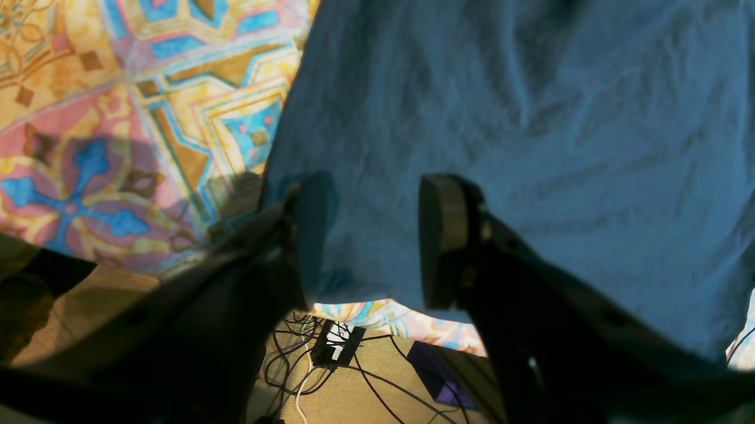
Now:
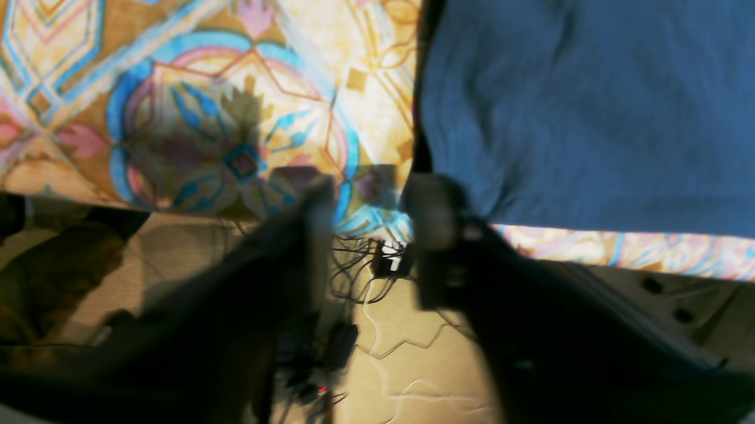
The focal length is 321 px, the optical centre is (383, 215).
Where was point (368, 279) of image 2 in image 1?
[306, 367]
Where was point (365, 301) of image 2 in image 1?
[299, 392]
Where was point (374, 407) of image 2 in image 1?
out of view
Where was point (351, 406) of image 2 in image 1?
out of view
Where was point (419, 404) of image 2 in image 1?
out of view
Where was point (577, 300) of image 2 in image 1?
on the gripper
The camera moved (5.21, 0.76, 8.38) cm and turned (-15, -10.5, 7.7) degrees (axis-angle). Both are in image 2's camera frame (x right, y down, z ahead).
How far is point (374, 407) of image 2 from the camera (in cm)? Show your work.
Match in image 1: out of view, so can't triangulate
Depth ≈ 132.5 cm
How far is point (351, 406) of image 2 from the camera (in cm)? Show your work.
Match in image 1: out of view, so can't triangulate
Depth ≈ 129.5 cm
